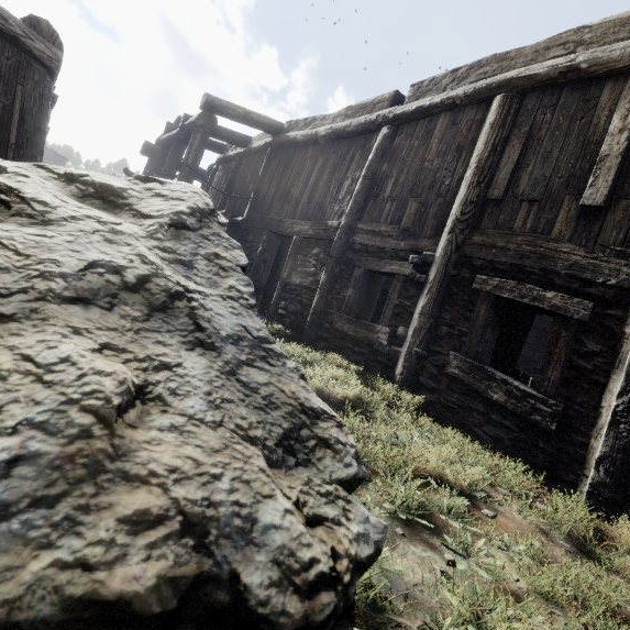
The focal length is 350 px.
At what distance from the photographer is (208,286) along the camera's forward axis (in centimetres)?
137

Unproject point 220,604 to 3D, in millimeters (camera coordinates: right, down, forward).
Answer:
(-162, 494, 585)

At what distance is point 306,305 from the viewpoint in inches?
300

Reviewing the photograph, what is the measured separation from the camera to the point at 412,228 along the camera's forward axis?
6.08m

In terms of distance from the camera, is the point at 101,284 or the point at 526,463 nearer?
the point at 101,284

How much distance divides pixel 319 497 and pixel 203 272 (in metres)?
0.97

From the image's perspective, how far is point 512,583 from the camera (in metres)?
1.88

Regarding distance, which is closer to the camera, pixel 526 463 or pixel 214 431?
pixel 214 431

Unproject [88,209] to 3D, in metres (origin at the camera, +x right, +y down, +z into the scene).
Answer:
(-0.97, -0.45, 1.50)

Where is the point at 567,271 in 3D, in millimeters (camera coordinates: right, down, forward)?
(2902, -503, 4102)

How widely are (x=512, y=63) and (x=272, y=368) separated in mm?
6635

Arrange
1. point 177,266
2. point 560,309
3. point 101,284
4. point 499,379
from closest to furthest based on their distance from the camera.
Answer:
1. point 101,284
2. point 177,266
3. point 560,309
4. point 499,379

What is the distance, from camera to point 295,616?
0.60 meters

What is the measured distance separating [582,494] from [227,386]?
3.95 meters

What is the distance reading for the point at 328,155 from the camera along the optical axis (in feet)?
28.3

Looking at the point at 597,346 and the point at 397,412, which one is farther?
the point at 397,412

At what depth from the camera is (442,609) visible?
1425 millimetres

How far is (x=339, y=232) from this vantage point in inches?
283

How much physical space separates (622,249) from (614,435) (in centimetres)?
193

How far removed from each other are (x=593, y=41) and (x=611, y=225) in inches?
104

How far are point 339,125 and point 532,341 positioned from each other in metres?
10.00

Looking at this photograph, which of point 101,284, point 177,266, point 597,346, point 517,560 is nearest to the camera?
point 101,284

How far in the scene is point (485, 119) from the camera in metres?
5.56
